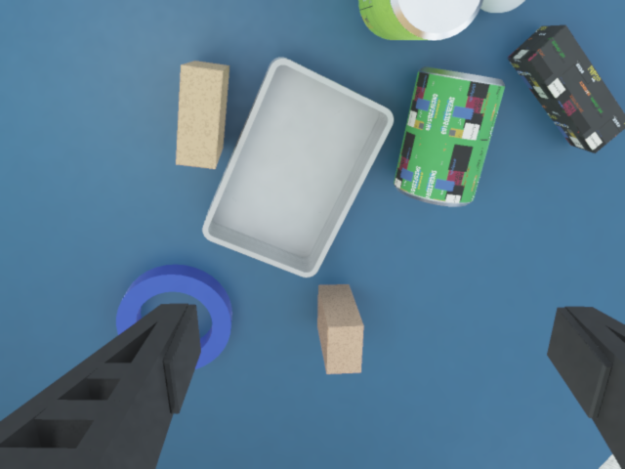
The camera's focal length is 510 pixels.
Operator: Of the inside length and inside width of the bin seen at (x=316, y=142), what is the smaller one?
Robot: 10.5 centimetres
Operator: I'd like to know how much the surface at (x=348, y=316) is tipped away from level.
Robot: 90 deg
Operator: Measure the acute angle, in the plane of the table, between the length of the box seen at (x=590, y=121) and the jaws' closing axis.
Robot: 47 deg
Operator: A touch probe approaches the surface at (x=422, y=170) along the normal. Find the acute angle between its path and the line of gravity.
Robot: 42 deg
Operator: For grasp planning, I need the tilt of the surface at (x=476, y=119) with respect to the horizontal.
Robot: 11 deg
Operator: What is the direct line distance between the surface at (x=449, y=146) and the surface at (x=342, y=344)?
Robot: 19.9 centimetres
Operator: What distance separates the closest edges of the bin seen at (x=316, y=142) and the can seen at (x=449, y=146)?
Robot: 1.5 centimetres
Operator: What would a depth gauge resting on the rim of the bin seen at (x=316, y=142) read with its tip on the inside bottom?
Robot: 3.8 centimetres
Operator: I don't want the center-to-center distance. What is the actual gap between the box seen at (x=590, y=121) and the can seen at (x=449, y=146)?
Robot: 2.8 centimetres
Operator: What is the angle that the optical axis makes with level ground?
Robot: 68 deg
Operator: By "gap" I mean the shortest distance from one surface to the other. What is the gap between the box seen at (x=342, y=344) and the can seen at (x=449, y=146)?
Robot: 11.8 centimetres
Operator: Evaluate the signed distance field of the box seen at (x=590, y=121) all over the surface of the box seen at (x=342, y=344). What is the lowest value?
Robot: 25.9 centimetres
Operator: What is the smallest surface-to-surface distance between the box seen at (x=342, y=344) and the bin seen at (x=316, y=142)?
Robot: 3.3 centimetres
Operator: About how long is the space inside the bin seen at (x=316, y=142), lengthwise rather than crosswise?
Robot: 16.3 centimetres
